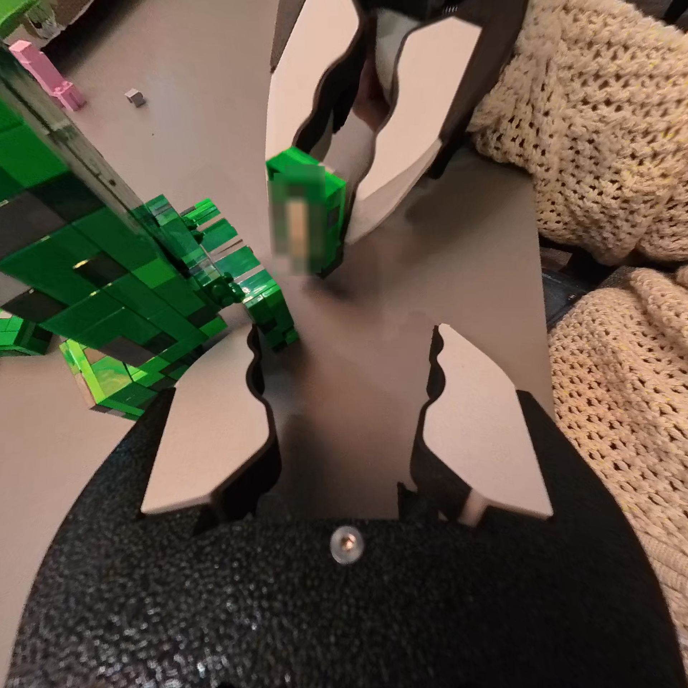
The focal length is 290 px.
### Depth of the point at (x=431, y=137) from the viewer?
4.7 in

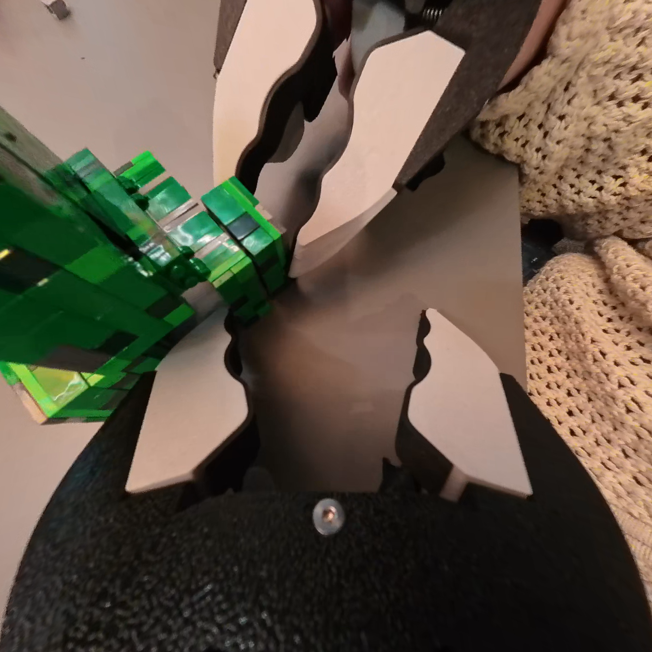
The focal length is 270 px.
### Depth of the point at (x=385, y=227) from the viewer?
6.2 in

